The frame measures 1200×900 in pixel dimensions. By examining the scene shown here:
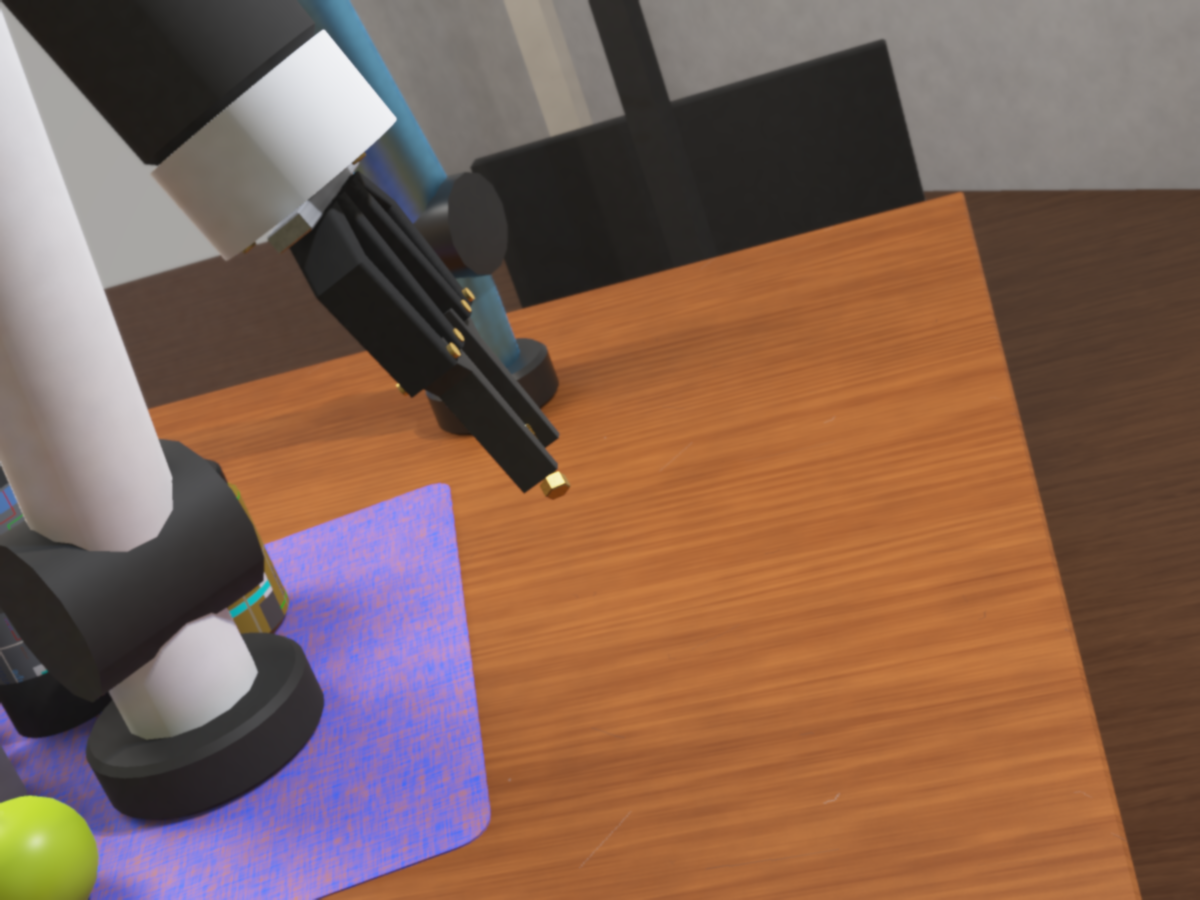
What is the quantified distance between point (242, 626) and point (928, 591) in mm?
410

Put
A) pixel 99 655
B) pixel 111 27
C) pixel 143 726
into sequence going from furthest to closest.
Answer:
pixel 143 726 → pixel 99 655 → pixel 111 27

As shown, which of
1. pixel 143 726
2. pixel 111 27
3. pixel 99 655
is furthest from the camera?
pixel 143 726

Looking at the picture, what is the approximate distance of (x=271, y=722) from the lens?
31.86 inches

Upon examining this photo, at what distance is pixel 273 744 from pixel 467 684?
0.104 m

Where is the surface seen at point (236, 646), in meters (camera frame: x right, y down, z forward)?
(-0.191, 0.103, 0.831)

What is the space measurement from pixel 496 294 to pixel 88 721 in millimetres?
413

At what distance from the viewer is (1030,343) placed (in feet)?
9.209

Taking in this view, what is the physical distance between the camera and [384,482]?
1.125 meters

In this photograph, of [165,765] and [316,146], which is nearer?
[316,146]

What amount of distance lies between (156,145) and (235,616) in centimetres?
53.3

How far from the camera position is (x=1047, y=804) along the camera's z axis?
615 mm

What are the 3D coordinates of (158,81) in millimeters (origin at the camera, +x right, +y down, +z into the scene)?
(-121, -101, 432)

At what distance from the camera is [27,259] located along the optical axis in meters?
0.687

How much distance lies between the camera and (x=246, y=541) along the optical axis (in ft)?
2.652

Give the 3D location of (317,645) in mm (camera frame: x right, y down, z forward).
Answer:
(-167, 115, 931)

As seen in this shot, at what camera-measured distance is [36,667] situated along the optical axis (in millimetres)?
919

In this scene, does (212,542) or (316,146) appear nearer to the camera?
(316,146)

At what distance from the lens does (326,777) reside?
2.619ft

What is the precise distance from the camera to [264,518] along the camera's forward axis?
1.138 metres

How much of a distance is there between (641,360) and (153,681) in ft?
1.611

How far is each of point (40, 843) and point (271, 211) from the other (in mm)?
413
